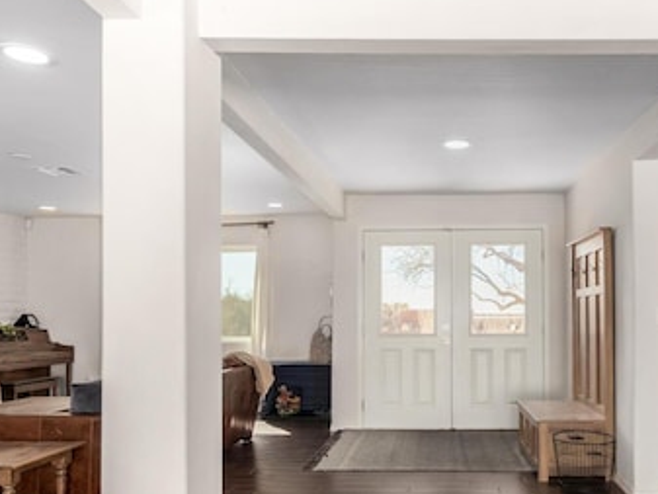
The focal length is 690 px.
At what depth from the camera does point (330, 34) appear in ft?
8.19

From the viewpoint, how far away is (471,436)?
617cm

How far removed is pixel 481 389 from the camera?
21.4 feet

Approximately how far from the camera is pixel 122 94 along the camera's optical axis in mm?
2451

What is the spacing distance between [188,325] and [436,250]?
463cm

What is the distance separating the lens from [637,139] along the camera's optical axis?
4029mm

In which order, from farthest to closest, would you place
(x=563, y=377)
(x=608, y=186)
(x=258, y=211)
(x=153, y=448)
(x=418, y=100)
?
(x=258, y=211)
(x=563, y=377)
(x=608, y=186)
(x=418, y=100)
(x=153, y=448)

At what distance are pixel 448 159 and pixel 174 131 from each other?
10.3 feet

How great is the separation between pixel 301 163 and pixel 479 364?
113 inches

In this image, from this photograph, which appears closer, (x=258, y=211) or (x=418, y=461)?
(x=418, y=461)

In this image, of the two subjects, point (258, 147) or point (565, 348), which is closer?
point (258, 147)

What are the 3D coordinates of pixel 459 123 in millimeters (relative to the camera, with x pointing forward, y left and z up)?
(4263, -815, 753)

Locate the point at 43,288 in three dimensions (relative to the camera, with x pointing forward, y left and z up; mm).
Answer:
(8787, 3309, -522)

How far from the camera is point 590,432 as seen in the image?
14.9ft

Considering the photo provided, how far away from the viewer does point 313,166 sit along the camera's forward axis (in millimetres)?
5287

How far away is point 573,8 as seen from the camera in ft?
7.82

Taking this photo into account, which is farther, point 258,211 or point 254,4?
point 258,211

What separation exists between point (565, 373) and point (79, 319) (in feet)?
18.7

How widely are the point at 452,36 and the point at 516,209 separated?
4433 millimetres

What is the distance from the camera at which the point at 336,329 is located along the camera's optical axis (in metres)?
6.81

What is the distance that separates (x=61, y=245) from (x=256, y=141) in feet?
18.0

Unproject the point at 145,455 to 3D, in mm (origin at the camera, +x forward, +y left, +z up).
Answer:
(2329, 592, -690)

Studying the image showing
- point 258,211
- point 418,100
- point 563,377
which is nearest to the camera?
point 418,100
